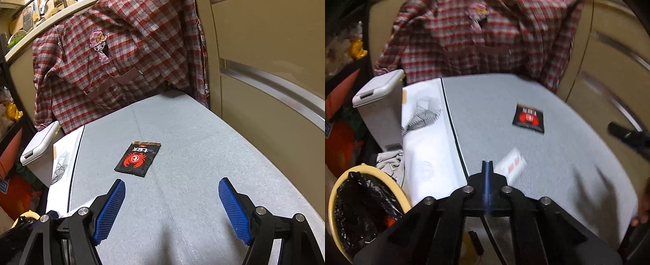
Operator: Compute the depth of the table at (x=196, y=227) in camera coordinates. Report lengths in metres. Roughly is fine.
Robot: 0.17 m.
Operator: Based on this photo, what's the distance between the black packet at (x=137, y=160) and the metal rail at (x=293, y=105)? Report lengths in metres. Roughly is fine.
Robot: 0.30 m.
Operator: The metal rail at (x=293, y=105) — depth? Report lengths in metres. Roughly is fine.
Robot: 0.15 m.
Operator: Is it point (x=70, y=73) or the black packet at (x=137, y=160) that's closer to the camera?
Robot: The black packet at (x=137, y=160).
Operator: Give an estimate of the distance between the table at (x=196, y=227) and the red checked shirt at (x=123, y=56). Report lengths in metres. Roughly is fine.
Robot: 0.51 m.
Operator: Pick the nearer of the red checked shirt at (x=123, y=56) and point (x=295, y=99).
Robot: Point (x=295, y=99).
